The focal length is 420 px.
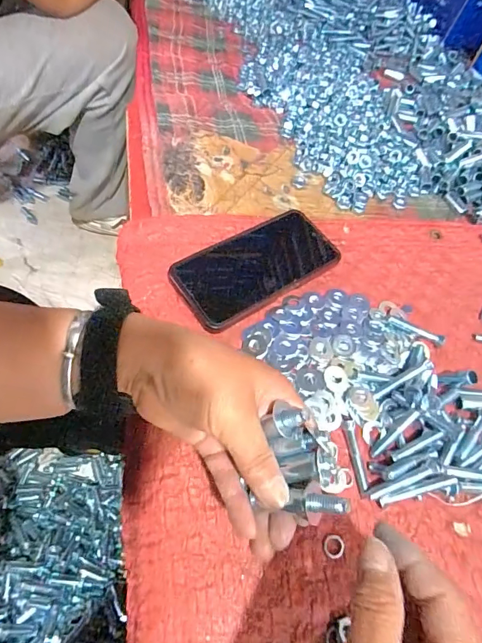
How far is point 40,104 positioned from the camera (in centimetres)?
60.4

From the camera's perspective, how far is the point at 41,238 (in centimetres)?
92.7

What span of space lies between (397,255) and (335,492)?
26.4 cm

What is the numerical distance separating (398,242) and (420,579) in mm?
350

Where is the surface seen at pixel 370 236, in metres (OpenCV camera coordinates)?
(0.145, -0.098, 0.465)

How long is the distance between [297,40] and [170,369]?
2.392ft

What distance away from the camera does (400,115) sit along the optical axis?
0.592m

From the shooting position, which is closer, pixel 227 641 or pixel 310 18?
pixel 227 641

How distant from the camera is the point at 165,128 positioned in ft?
1.601

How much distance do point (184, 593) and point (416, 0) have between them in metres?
1.092

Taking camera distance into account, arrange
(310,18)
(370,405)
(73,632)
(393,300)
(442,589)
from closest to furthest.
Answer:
(442,589) < (370,405) < (393,300) < (73,632) < (310,18)

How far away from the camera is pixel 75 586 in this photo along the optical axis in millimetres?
577

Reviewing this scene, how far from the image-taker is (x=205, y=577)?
286 mm

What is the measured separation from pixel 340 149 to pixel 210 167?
168mm

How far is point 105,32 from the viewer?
59.1 centimetres

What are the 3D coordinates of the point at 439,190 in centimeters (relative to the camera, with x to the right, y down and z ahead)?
(25.4, -17.0, 52.6)

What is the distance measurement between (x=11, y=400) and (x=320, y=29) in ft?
2.687

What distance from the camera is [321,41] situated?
721mm

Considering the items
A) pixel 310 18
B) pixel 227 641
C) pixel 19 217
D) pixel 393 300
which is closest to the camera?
pixel 227 641

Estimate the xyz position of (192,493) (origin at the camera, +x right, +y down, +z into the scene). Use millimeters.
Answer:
(-35, 122, 310)

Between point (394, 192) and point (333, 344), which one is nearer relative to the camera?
point (333, 344)

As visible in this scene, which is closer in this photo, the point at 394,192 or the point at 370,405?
the point at 370,405

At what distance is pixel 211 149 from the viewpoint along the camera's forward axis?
0.483 meters
